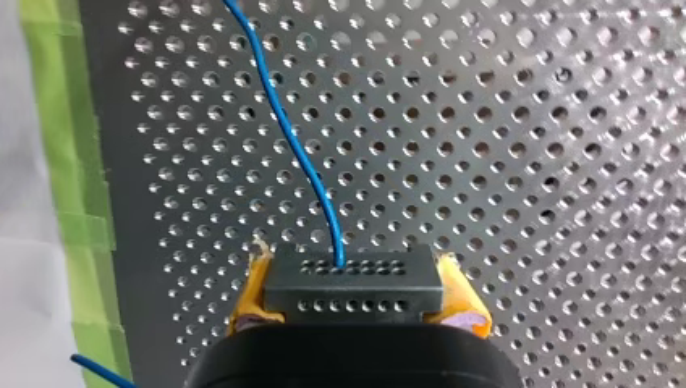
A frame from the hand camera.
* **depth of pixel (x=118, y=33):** 29 centimeters
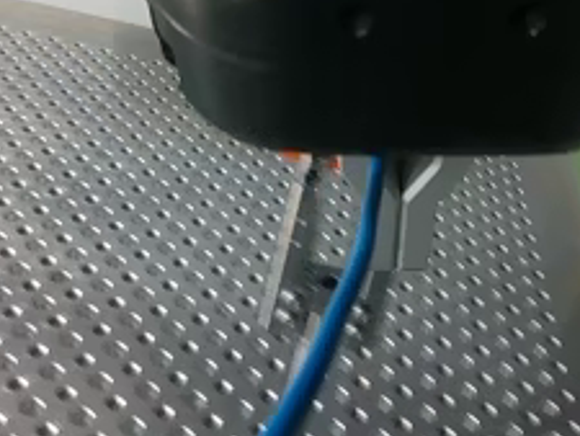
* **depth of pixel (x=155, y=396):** 33 centimeters
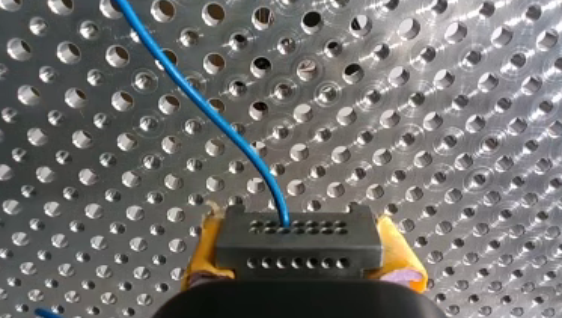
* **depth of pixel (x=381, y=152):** 22 centimeters
